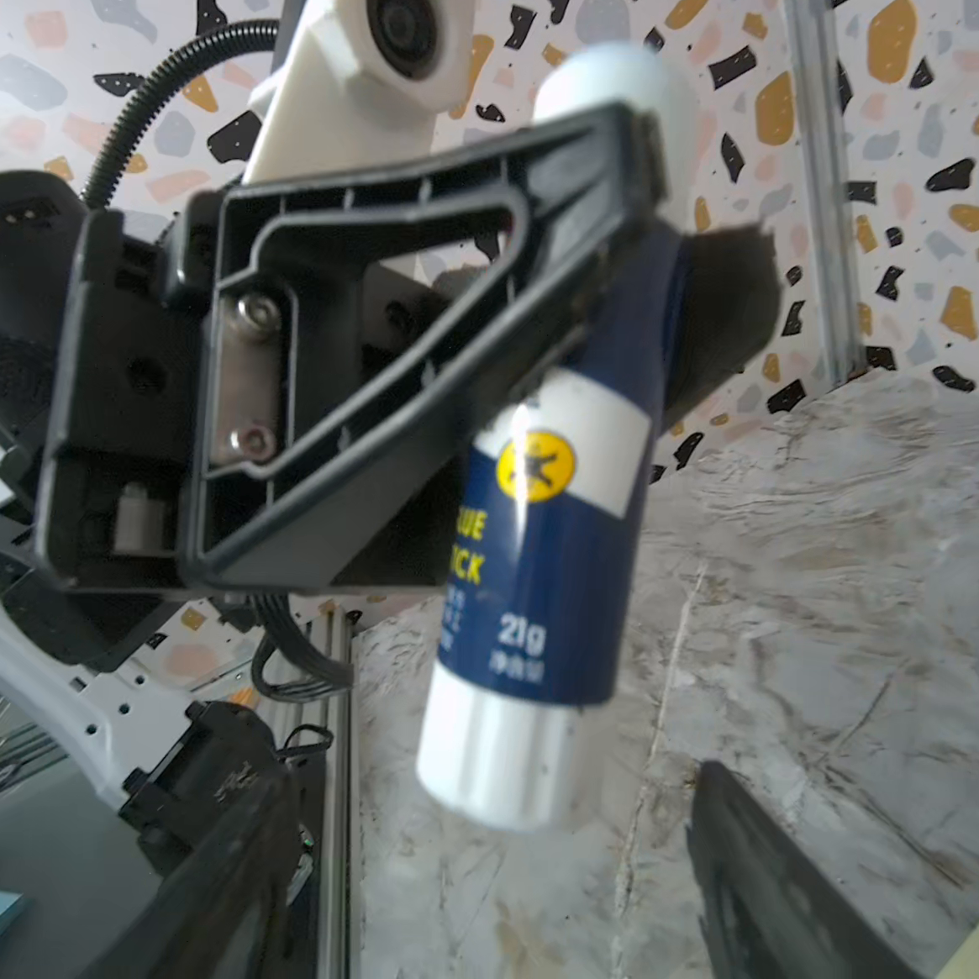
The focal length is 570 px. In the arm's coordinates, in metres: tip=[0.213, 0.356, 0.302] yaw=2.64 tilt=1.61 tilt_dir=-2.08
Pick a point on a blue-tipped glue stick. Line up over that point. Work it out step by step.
Blue-tipped glue stick: at (549, 518)
Going straight down, the gripper lands at: (488, 792)
Offset right in the image ≈ 0.025 m
Offset up in the image ≈ -0.006 m (measured in the arm's xy plane; from this camera angle, the point appears above the landing spot)
Image right, in the arm's axes = (cos(yaw), sin(yaw)) = (cos(2.64), sin(2.64)) = (-0.877, 0.481)
Image up, in the arm's axes = (-sin(yaw), cos(yaw)) = (-0.481, -0.877)
Move = offset right · image right + offset up · image up = 0.025 · (-0.877, 0.481) + (-0.006) · (-0.481, -0.877) = (-0.019, 0.017) m
Goal = tip + move = (0.213, 0.356) + (-0.019, 0.017) = (0.194, 0.373) m
Length of the move = √((-0.019)² + 0.017²) = 0.025 m
Lined up before the move (within 0.02 m)? 0.025 ≥ 0.02, so no
